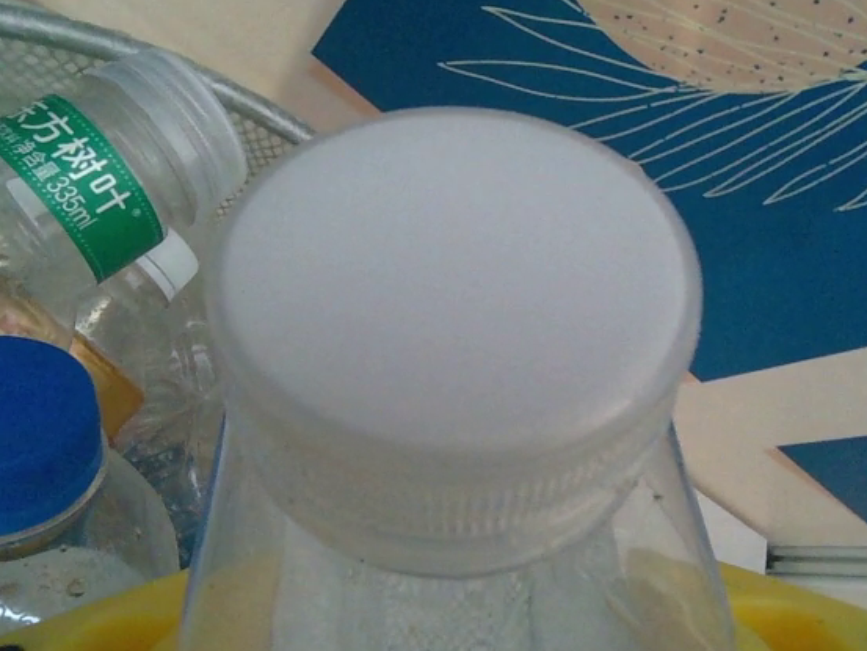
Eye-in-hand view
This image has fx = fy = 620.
Q: If the image is covered over from the top downward, is the green-labelled bottle near column 85, row 174 hidden before the white cap near column 452, row 331?
A: yes
Q: If the white cap near column 452, row 331 tows the green-labelled bottle near column 85, row 174 behind it, which way is the pair heading in the image, right or left?
A: right
Q: Looking from the bottom of the picture upward, is the green-labelled bottle near column 85, row 174 seen earlier than the white cap near column 452, row 331?
A: no
Q: A cursor meant for the green-labelled bottle near column 85, row 174 was placed on the white cap near column 452, row 331 by mistake. Which direction, as seen in this photo, corrects it: left or right?
A: left
